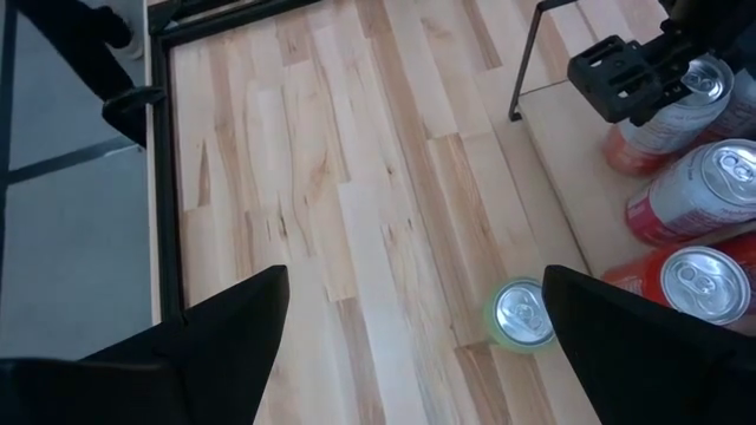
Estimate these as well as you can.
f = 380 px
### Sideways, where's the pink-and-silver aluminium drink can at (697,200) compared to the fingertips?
9.2 inches right.

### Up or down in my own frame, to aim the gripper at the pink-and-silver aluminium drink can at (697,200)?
Down.

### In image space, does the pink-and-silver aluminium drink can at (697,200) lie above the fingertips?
Yes.

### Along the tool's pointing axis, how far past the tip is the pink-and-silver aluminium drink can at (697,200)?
7.3 inches.

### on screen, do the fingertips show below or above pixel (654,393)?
Above.

